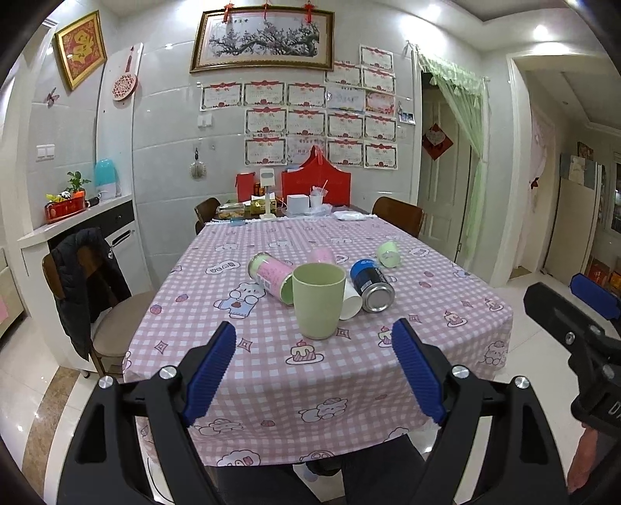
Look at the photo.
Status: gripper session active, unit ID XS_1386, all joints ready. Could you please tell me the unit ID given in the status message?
The unit ID given in the status message is XS_1386.
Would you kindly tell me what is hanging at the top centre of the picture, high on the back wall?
A framed picture of a blossoming tree.
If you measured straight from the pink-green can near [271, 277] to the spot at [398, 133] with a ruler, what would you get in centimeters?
165 centimetres.
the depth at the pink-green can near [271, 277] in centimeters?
45 centimetres.
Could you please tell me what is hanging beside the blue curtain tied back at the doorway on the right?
The curtain at that doorway is actually light green, and a red diamond-shaped decoration hangs beside it.
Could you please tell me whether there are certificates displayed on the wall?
Yes, there are.
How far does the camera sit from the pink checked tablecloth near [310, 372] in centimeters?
30 centimetres.
